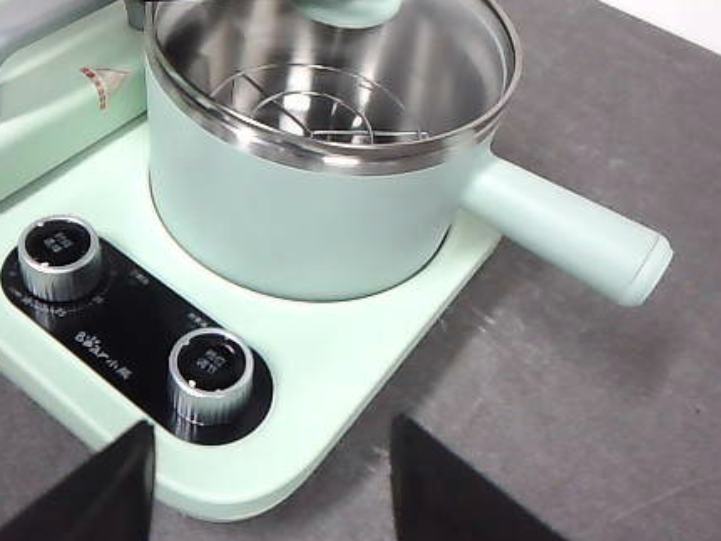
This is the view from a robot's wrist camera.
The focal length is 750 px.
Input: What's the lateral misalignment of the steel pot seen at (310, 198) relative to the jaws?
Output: right 1.4cm
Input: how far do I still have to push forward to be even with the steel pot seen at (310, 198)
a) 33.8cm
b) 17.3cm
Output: b
